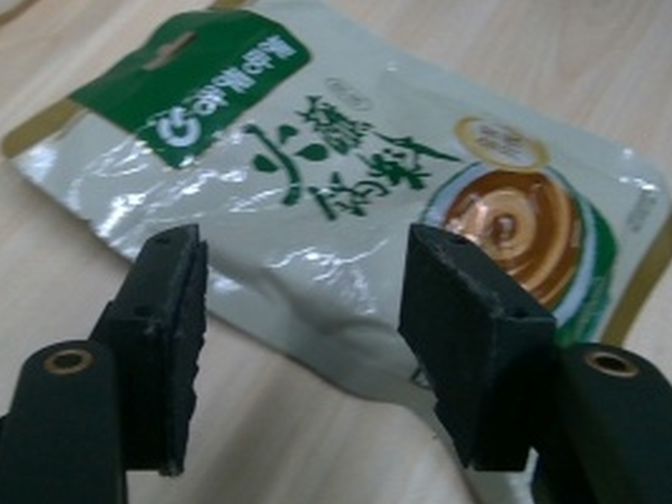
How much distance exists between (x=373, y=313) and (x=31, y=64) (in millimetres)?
149

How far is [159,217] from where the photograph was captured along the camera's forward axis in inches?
6.01

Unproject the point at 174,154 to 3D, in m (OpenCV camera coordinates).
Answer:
(-0.049, -0.029, 0.159)

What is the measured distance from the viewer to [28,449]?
0.05 metres

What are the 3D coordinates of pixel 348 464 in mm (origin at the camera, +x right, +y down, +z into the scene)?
(3, 54, 141)

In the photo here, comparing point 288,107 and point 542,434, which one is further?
point 288,107

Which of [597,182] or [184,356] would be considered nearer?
[184,356]

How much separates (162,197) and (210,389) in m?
0.06

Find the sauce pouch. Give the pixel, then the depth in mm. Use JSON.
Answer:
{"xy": [341, 177], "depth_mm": 171}

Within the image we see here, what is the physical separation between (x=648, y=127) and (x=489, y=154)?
79 millimetres

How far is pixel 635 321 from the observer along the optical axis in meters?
0.18

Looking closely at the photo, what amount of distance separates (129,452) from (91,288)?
0.09 meters

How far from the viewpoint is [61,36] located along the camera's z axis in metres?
0.19

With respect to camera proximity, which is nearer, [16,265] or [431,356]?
[431,356]

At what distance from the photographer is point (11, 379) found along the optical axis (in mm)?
133

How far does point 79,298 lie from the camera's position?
0.15 m

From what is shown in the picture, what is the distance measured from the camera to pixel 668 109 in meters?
0.22

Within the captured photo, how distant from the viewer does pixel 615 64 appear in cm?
23.0
